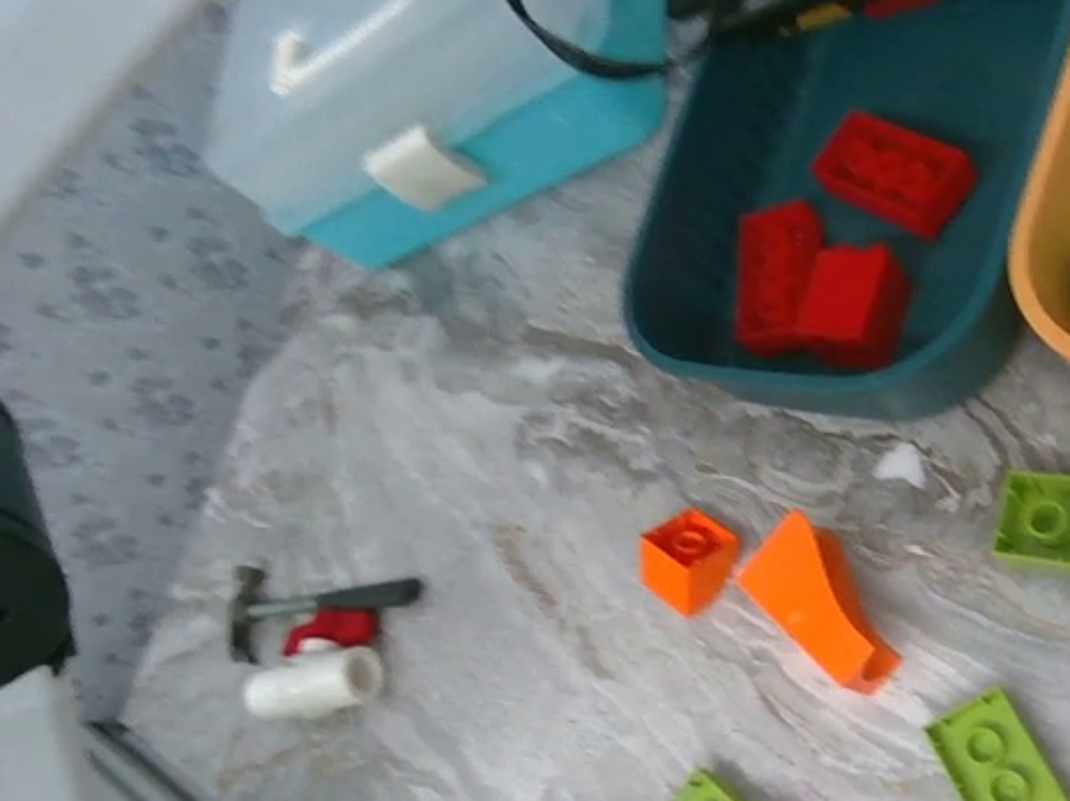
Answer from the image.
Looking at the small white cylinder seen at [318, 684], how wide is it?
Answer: 0.036 meters
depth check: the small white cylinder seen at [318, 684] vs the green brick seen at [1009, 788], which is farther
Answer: Looks like the small white cylinder.
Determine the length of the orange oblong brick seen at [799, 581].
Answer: 0.069 meters, roughly.
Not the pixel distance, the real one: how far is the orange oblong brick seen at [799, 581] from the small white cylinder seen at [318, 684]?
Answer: It comes to 0.286 meters.
